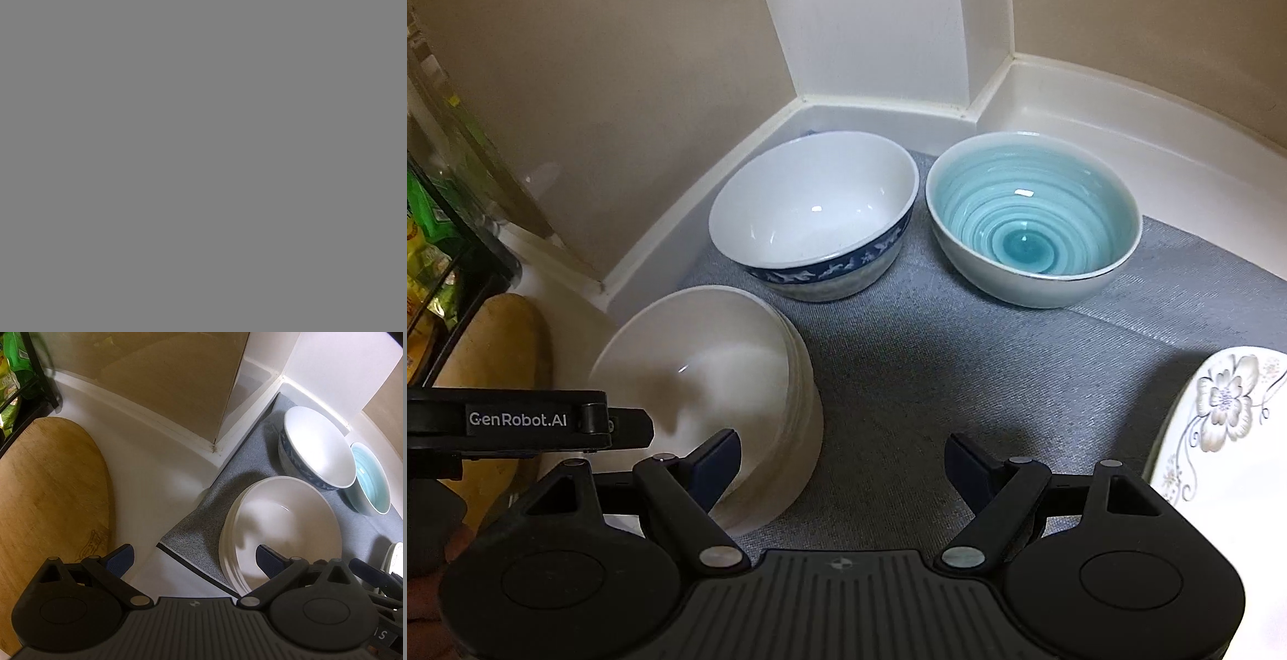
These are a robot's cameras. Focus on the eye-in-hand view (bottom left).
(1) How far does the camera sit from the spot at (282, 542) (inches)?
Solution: 7.0 inches.
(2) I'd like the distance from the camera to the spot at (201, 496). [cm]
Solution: 18.9 centimetres.
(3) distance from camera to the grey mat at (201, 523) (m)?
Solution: 0.177 metres.
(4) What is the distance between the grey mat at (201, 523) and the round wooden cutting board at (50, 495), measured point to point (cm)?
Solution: 16.4 centimetres.
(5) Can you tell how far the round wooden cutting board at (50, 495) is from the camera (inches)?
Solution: 6.0 inches.
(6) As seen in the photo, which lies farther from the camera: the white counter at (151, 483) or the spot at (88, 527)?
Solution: The white counter at (151, 483).
